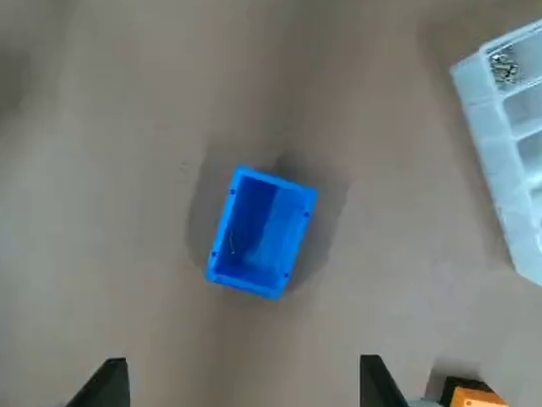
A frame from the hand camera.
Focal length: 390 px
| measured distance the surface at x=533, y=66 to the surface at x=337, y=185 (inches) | 12.2 |
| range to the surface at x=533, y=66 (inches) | 21.4 |
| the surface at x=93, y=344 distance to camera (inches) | 24.5 |
